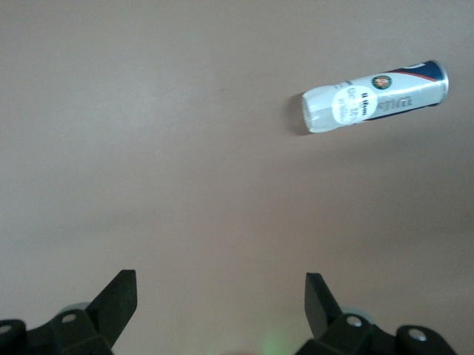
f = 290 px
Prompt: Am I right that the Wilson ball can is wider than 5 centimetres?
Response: Yes.

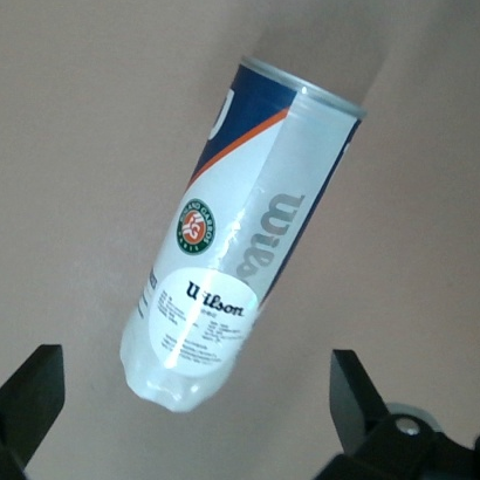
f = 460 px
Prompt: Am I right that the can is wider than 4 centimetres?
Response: Yes.

